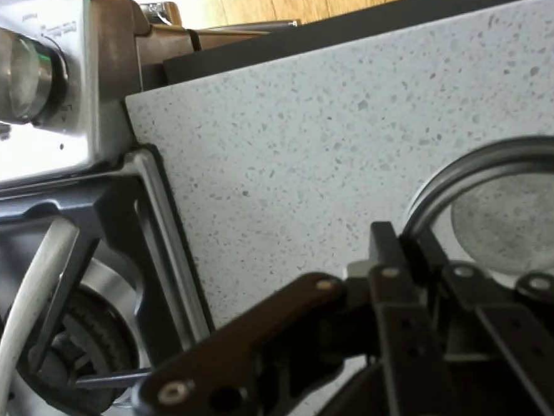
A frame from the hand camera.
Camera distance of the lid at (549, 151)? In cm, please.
15.2
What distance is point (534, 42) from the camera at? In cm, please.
19.1
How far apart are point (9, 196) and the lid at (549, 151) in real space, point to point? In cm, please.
32.5
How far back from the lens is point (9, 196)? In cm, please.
32.6
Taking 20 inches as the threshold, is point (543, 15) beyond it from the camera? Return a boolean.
false
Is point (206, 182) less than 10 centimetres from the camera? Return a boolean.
false
